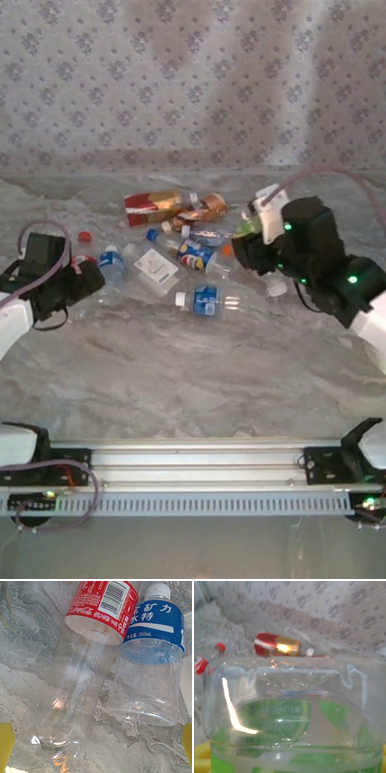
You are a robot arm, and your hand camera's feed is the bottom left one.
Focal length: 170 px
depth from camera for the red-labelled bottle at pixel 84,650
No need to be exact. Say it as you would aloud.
Twenty centimetres
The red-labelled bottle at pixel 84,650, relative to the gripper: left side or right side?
Left
